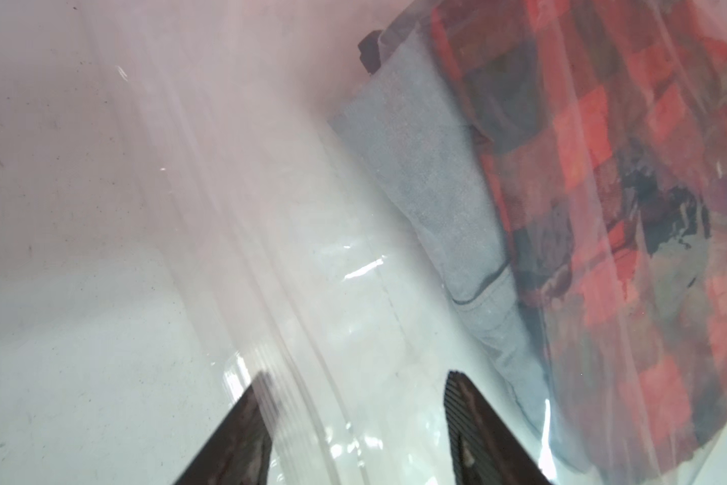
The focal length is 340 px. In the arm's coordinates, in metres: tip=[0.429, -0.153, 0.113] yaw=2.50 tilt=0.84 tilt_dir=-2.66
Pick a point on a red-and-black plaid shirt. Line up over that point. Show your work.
Red-and-black plaid shirt: pixel (591, 76)
Where the gripper would land: (279, 350)
Offset right in the picture ≈ 0.128 m
Offset up in the picture ≈ 0.128 m
Picture right, in the arm's axes = (cos(yaw), sin(yaw)) = (cos(2.50), sin(2.50)) = (-0.801, 0.598)
Picture up, in the arm's axes = (-sin(yaw), cos(yaw)) = (-0.598, -0.801)
Move = offset right * picture right + offset up * picture up = 0.128 * (-0.801, 0.598) + 0.128 * (-0.598, -0.801) = (-0.179, -0.026) m
Goal = tip + move = (0.429, -0.153) + (-0.179, -0.026) = (0.250, -0.179) m
Length of the move = sqrt((-0.179)^2 + (-0.026)^2) = 0.181 m
Lined up before the move (within 0.02 m)? 0.181 >= 0.02, so no
